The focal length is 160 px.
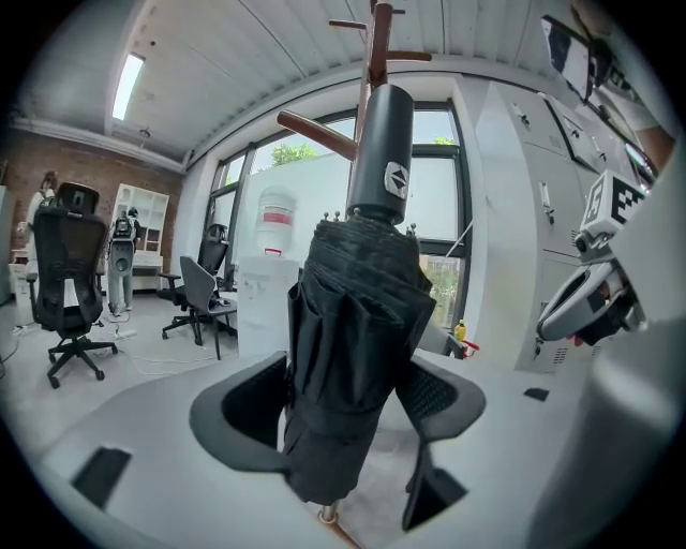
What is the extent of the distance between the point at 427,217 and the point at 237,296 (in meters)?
1.467

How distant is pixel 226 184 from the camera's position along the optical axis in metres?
2.207

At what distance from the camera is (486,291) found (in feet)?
2.388

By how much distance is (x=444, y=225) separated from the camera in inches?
42.78

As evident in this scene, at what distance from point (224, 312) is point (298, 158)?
5.944 ft

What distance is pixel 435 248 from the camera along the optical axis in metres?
1.104

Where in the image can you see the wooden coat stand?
(371, 44)

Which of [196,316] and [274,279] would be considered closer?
[274,279]

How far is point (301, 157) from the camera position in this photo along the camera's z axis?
1.633 meters

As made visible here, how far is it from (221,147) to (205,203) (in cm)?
97.4

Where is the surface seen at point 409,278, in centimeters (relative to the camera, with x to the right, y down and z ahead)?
(3.2, 0.2, 7.4)

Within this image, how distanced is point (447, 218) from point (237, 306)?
1.620 metres

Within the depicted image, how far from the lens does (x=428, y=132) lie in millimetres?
1098

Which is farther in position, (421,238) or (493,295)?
(421,238)

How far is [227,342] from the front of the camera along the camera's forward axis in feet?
4.289

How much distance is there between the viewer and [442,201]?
1.080m

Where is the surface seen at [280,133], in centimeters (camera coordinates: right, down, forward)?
(-86.1, -192.6, 171.7)

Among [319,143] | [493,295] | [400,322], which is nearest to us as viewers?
[400,322]
